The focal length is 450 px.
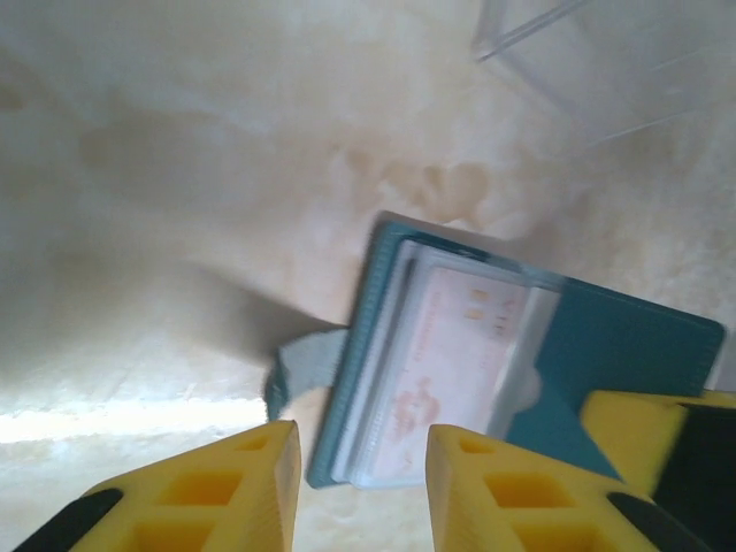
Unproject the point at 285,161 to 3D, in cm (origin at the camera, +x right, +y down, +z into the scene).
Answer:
(-2.2, -3.5, 13.4)

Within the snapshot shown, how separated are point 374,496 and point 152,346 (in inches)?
4.89

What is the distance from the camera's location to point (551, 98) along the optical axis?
0.682ft

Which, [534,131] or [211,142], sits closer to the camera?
[211,142]

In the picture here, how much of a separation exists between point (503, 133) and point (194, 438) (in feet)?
0.55

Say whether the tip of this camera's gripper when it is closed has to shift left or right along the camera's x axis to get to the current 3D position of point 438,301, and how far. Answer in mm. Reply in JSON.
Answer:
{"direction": "right", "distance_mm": 29}

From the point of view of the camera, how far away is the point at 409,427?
0.18 m

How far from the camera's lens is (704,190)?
0.37m

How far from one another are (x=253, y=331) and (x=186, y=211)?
4.2cm

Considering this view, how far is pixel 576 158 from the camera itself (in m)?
0.23

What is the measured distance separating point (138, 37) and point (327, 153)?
0.06 metres

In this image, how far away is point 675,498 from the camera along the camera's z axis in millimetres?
144

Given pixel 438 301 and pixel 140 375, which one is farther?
pixel 438 301

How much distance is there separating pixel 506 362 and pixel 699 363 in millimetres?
71

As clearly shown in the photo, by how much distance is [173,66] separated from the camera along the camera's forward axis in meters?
0.11

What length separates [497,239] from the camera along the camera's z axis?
20.8 cm

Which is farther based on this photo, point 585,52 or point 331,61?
point 585,52

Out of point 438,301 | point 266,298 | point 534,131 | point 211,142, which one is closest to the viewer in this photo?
point 211,142

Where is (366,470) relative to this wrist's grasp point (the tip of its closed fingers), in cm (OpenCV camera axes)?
(0.1, 4.0, 8.1)

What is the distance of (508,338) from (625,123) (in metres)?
0.16

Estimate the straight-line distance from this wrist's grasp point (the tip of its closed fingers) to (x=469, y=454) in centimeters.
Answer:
2.5

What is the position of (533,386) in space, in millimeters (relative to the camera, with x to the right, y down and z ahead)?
(77, 48, 200)

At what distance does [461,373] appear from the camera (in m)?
0.19

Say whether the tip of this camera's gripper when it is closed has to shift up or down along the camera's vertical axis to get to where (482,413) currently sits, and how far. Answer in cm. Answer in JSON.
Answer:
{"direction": "down", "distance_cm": 2.5}

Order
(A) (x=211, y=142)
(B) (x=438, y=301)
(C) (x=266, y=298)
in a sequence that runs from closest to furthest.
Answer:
(A) (x=211, y=142), (C) (x=266, y=298), (B) (x=438, y=301)

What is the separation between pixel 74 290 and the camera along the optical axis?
0.353ft

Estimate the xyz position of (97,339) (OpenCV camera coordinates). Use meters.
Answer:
(-0.067, 0.015, 0.114)
